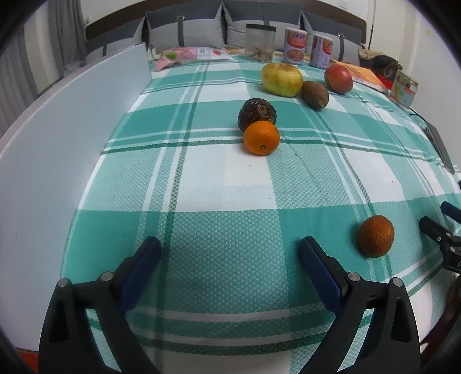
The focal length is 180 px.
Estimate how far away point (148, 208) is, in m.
0.13
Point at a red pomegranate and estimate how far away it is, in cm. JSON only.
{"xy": [338, 78], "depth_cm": 25.0}
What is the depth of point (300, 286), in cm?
9.4
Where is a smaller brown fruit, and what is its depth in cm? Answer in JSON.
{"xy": [314, 92], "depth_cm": 20.6}
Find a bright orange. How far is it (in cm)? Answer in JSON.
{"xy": [261, 137], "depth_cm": 14.4}
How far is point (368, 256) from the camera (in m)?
0.10
